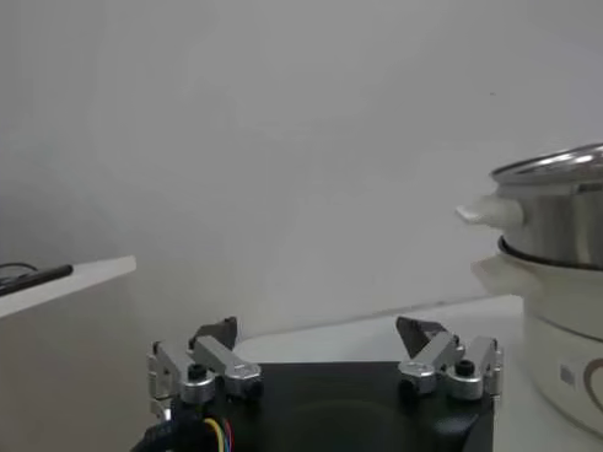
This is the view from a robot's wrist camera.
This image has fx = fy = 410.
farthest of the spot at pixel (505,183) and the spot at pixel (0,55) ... The spot at pixel (0,55).
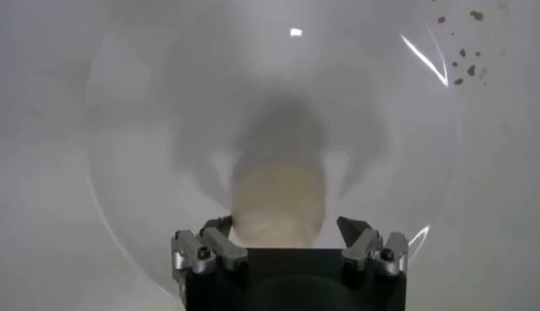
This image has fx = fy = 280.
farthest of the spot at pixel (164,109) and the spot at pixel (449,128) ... The spot at pixel (449,128).
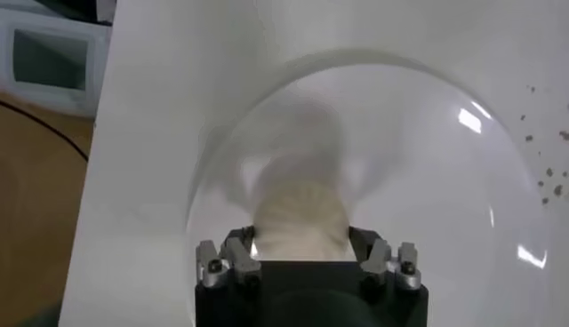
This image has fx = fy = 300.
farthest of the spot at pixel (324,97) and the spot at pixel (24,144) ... The spot at pixel (24,144).
